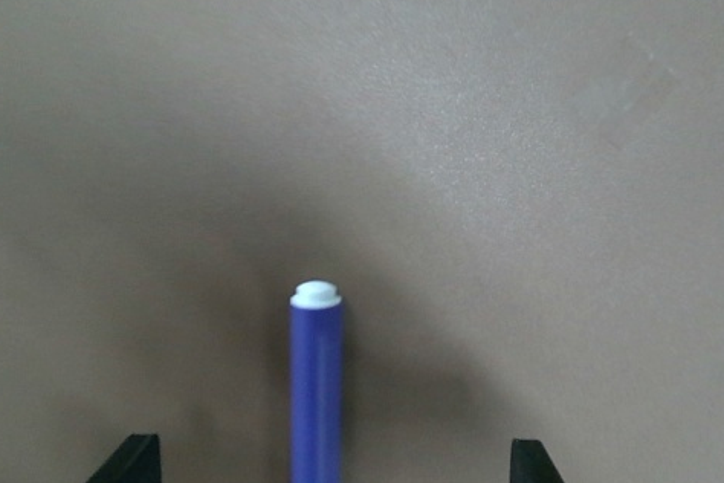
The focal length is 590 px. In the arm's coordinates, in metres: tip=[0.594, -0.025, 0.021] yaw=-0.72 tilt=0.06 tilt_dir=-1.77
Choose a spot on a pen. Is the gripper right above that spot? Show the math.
Pen: pixel (316, 442)
Where the gripper would land: (338, 434)
Error right in the picture ~ -0.006 m
Error up in the picture ~ -0.001 m
Picture right, in the arm's axes = (cos(yaw), sin(yaw)) = (cos(-0.72), sin(-0.72)) = (0.752, -0.659)
Picture up, in the arm's axes = (-sin(yaw), cos(yaw)) = (0.659, 0.752)
Move = error right * picture right + error up * picture up = -0.006 * (0.752, -0.659) + (-0.001) * (0.659, 0.752) = (-0.005, 0.003) m
Target = tip + move = (0.594, -0.025) + (-0.005, 0.003) = (0.589, -0.022) m
Distance to move = sqrt((-0.005)**2 + 0.003**2) = 0.006 m
Lined up (within 0.02 m)? 0.006 < 0.02, so yes
